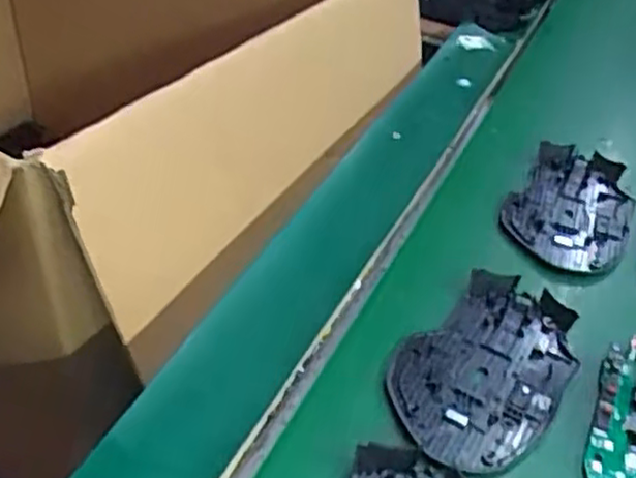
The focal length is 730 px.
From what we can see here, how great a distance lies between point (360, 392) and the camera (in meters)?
0.332

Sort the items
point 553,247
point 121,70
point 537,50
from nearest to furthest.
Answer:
1. point 553,247
2. point 537,50
3. point 121,70

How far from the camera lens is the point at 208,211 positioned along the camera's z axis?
1.516ft

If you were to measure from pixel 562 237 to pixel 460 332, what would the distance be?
0.103 metres

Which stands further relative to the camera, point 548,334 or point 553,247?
point 553,247

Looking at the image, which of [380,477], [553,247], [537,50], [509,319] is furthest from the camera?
[537,50]

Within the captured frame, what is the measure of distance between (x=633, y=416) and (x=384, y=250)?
6.01 inches

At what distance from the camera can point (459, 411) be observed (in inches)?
12.74

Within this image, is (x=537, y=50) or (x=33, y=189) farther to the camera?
(x=537, y=50)

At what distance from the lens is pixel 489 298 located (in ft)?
1.229

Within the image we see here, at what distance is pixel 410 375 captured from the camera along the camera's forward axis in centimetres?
33.6

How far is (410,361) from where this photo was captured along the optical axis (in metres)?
0.343

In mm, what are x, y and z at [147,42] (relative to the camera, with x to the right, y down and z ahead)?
(-162, -187, 707)

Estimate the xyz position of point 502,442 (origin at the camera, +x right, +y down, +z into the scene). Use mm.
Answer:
(81, 90, 315)

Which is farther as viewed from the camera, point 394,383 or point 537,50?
point 537,50

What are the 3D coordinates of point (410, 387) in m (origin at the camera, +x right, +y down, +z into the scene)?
(0.042, 0.068, 0.331)

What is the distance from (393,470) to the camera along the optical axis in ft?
0.980

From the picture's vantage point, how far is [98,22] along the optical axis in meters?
0.716

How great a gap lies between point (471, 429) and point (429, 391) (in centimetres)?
2.5

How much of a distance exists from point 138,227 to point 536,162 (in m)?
0.263

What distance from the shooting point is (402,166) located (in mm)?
447

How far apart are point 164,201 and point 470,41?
262 mm

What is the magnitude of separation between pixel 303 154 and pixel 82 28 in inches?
15.84
